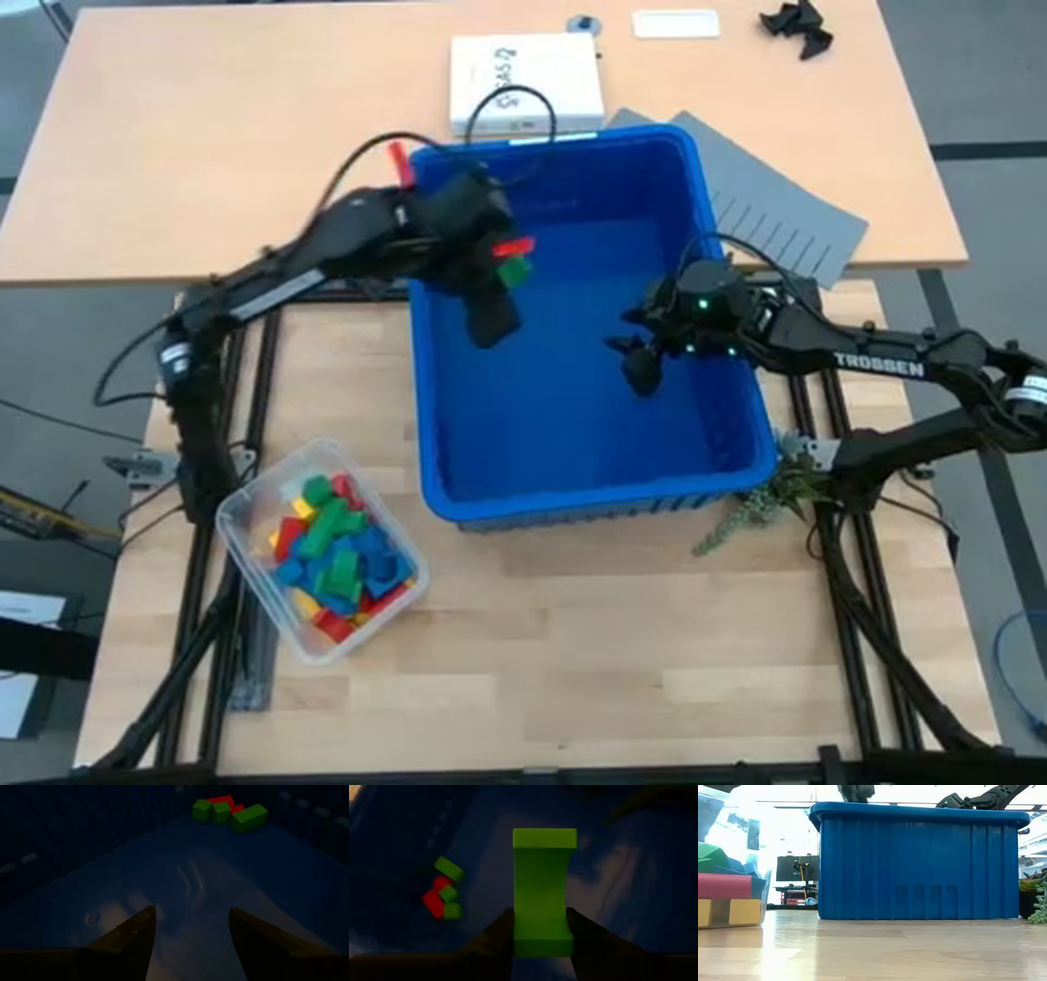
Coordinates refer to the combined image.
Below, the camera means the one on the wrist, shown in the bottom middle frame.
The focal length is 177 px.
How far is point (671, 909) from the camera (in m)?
0.34
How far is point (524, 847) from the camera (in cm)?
8.9
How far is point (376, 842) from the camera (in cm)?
25.9
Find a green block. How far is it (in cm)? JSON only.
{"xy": [544, 891], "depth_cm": 9.6}
